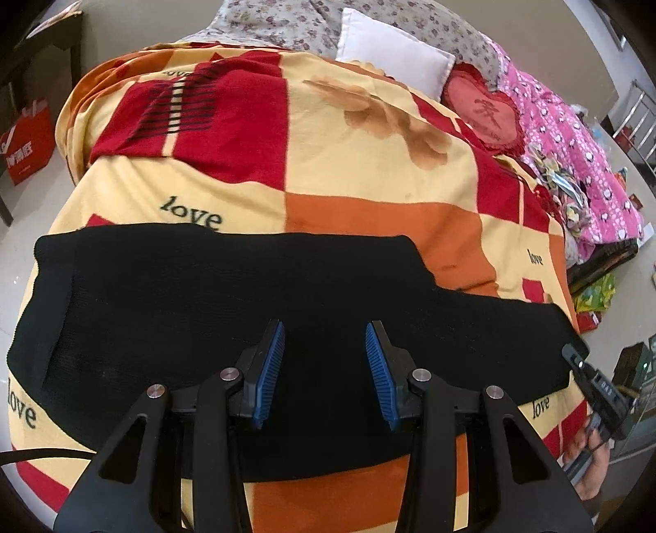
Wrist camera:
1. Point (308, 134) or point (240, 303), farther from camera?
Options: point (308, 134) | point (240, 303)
point (308, 134)
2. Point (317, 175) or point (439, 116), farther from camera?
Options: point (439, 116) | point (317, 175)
point (439, 116)
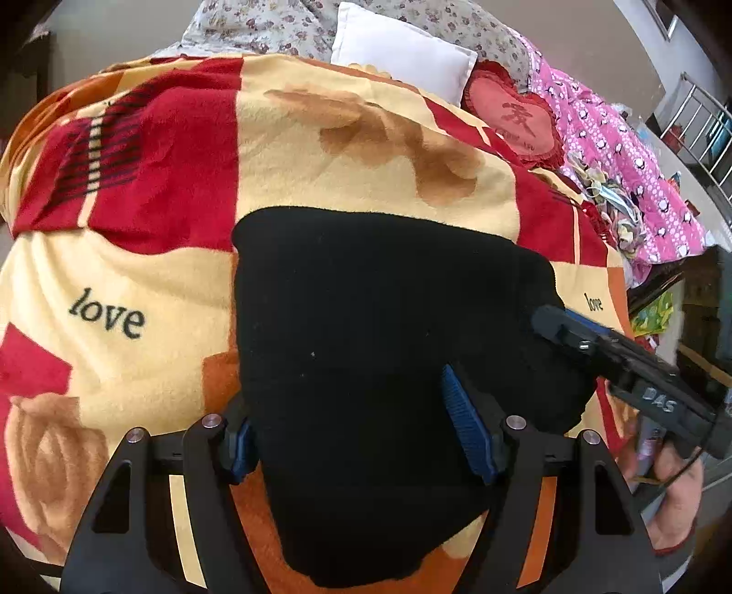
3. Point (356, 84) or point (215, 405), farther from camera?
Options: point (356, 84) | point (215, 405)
point (356, 84)
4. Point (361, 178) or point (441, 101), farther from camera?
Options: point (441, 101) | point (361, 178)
point (441, 101)
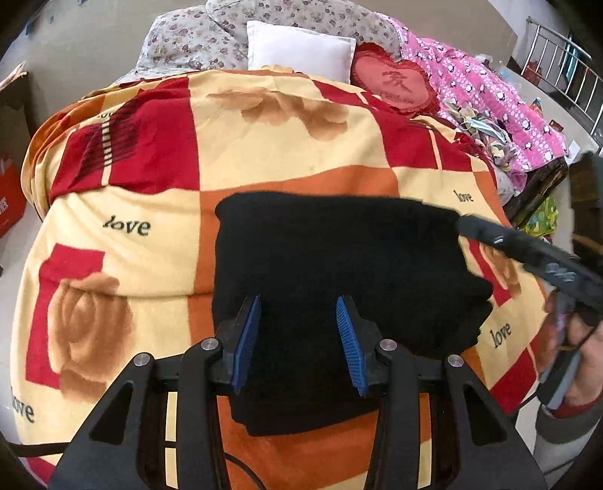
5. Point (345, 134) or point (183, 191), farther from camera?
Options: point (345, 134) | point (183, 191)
point (345, 134)
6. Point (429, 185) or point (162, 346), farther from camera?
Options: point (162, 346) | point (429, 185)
point (429, 185)
